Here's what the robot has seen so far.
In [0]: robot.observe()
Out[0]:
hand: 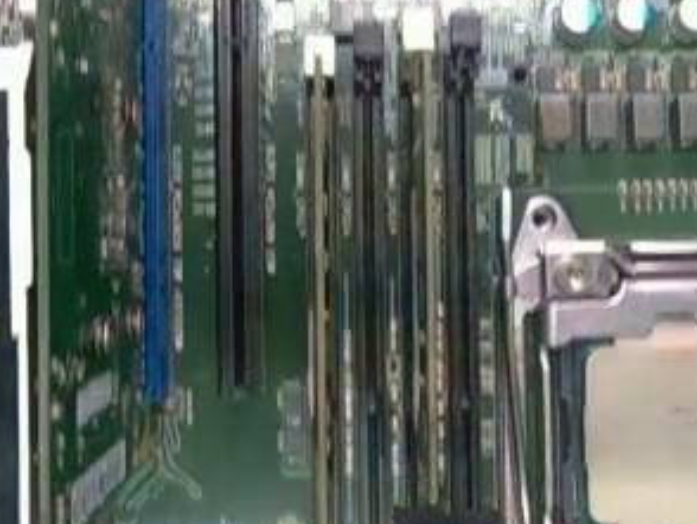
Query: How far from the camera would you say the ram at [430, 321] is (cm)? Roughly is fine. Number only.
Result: 21
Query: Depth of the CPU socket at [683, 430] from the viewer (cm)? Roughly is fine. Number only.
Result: 20
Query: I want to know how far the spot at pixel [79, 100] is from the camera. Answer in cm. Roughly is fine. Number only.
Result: 15
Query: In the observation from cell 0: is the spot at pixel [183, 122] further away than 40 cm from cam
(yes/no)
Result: no
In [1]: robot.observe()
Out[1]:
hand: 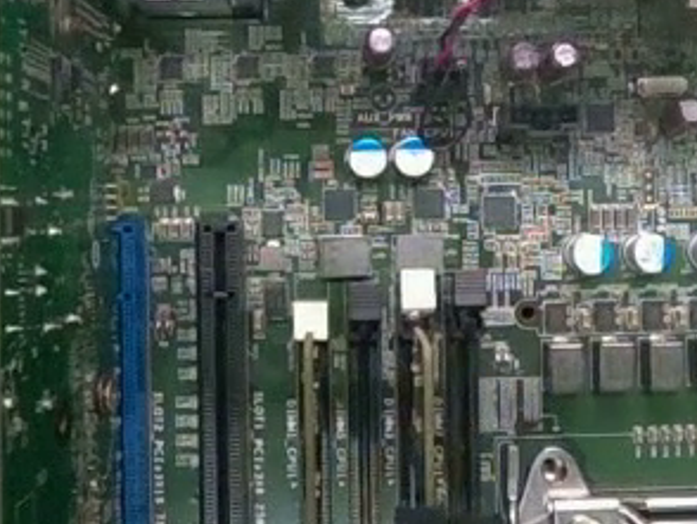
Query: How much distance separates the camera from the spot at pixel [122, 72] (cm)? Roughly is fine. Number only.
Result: 20
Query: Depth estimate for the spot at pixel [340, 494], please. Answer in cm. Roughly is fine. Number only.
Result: 20
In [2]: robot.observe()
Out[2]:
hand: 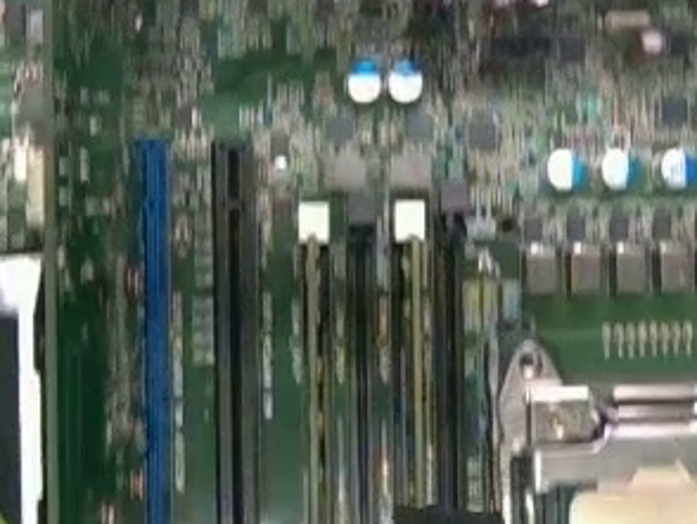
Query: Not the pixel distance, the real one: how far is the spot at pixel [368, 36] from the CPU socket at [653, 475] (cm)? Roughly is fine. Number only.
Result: 12
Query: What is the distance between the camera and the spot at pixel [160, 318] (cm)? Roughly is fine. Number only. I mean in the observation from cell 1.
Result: 20
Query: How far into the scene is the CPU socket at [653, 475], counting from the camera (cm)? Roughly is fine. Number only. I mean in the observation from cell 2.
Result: 22
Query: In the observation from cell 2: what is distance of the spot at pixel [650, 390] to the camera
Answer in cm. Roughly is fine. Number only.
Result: 22
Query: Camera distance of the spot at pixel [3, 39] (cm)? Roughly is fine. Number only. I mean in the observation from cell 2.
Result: 22
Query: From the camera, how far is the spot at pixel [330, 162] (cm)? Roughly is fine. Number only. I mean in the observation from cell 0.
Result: 21
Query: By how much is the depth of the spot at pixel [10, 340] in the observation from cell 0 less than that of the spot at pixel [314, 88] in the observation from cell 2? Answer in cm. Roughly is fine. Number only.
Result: 8
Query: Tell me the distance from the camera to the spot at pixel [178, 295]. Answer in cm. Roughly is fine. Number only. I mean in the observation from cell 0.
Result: 21
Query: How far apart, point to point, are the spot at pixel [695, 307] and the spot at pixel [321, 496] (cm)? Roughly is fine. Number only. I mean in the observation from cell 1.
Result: 9
